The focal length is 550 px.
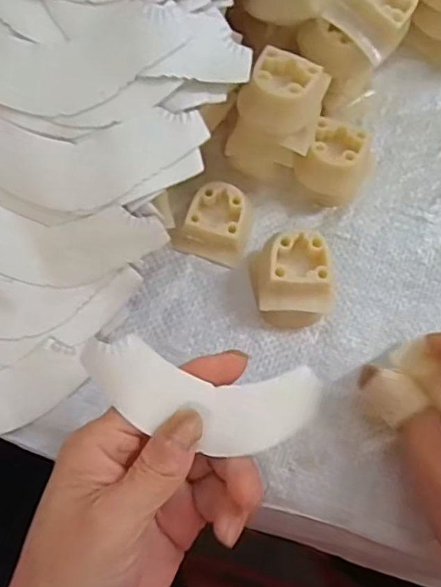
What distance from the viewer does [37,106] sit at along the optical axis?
253mm

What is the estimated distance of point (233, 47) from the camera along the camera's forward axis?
0.828 ft

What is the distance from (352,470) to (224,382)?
0.324 feet

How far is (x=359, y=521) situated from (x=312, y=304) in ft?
0.36

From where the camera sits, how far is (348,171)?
0.969 ft

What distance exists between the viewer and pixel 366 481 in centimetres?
27.2

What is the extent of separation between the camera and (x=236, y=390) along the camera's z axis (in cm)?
22.4

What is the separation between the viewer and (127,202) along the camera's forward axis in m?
0.25

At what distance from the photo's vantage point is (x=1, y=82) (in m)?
0.25

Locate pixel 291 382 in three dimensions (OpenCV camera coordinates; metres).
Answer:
(0.030, 0.038, 0.231)

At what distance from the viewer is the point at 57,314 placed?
0.901 ft

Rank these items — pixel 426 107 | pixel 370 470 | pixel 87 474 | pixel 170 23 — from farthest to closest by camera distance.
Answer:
pixel 426 107
pixel 370 470
pixel 170 23
pixel 87 474

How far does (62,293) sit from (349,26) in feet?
0.64

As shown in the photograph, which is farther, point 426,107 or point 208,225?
point 426,107

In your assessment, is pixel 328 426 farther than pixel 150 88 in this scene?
Yes

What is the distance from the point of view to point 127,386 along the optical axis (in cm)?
22.0

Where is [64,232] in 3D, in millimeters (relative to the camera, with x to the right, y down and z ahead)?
(-75, -29, 260)

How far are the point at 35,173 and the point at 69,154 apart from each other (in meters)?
0.02

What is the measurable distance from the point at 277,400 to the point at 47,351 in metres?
0.12

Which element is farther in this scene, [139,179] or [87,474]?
[139,179]

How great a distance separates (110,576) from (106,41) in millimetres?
221

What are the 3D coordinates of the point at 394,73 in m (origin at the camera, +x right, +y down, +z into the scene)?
(0.107, -0.136, 0.350)

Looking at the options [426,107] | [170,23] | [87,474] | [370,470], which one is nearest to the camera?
[87,474]
